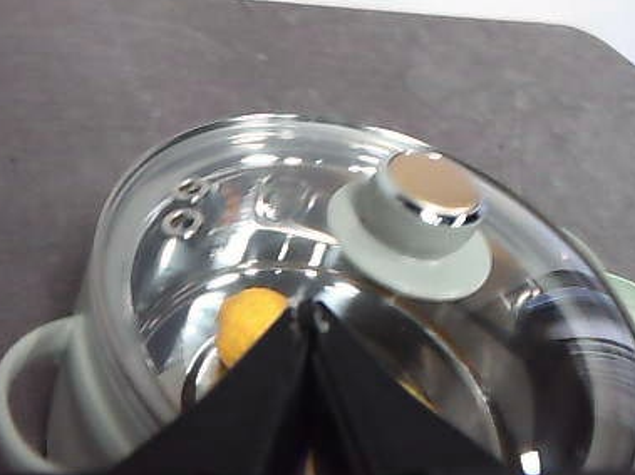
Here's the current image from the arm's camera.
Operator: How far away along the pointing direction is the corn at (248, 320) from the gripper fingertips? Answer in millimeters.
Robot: roughly 203 millimeters
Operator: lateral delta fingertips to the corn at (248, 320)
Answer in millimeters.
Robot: 28 millimeters left
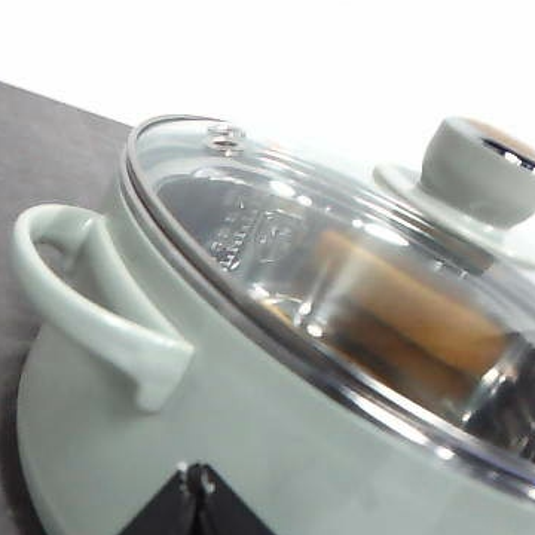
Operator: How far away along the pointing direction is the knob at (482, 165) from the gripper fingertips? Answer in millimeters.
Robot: roughly 121 millimeters
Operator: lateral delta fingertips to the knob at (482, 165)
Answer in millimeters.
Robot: 97 millimeters right
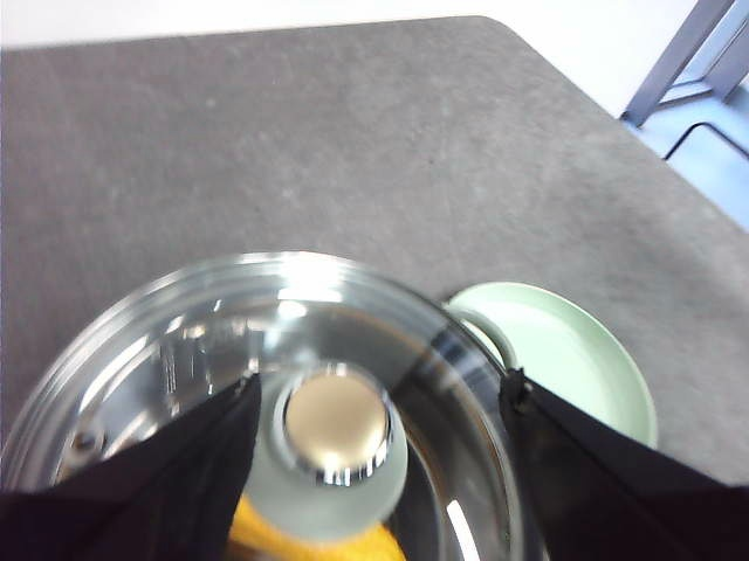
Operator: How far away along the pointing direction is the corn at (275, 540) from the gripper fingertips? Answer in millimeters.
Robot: roughly 37 millimeters
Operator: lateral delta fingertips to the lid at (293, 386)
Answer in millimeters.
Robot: 35 millimeters left
